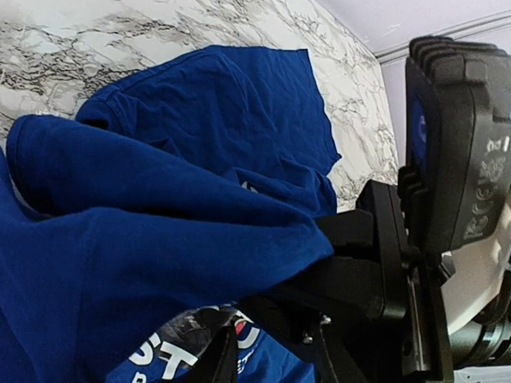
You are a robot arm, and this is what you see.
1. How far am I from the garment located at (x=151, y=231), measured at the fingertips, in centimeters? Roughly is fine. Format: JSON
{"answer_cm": 5}
